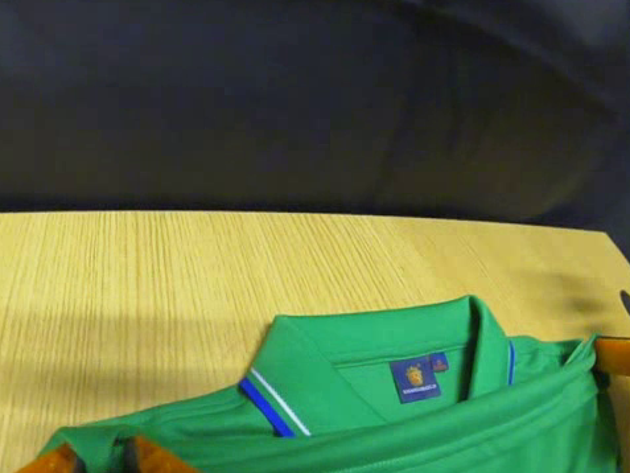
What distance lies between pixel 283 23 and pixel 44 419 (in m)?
0.263

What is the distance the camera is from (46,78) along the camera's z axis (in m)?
0.182

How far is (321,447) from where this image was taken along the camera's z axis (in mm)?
164

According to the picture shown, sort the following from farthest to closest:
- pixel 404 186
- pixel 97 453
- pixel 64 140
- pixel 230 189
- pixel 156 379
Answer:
pixel 404 186, pixel 230 189, pixel 64 140, pixel 156 379, pixel 97 453

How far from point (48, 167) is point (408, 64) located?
251mm

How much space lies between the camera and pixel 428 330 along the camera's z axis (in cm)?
24.7

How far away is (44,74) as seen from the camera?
0.180 m

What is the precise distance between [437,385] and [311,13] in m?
0.241

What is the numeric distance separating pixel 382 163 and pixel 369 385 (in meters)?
0.182

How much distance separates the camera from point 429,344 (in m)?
0.244

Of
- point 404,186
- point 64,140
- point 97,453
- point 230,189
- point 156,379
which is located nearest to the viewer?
point 97,453

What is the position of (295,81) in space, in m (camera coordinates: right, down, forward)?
(-0.004, -0.105, 0.245)

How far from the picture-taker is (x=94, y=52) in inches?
7.28

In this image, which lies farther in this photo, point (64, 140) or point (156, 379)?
point (64, 140)

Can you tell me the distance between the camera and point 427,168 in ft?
1.115

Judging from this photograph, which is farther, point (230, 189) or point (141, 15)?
point (230, 189)

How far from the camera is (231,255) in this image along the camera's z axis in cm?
25.3

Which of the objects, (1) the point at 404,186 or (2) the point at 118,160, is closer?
(2) the point at 118,160

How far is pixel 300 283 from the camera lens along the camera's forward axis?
0.256 m

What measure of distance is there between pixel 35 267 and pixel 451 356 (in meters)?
0.255

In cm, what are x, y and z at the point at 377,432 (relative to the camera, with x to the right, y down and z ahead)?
(3.8, 9.7, 17.9)

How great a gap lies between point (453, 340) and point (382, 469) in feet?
0.360

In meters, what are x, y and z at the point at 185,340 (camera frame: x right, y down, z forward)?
(-0.063, 0.059, 0.198)
